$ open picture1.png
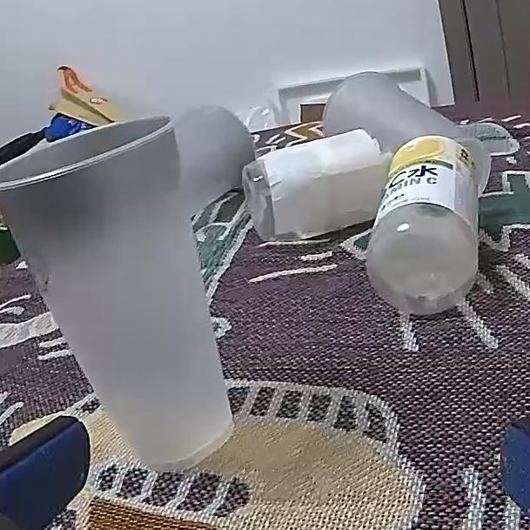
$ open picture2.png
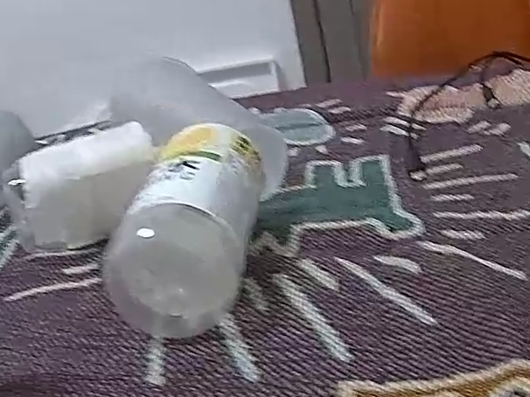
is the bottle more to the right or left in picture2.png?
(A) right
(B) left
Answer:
B
